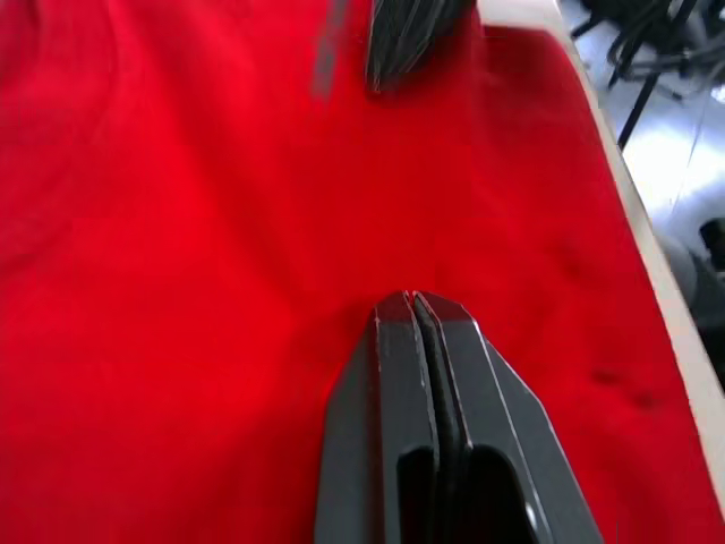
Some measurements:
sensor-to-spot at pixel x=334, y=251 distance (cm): 10
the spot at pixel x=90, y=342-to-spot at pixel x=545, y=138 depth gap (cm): 5
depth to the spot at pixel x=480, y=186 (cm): 12
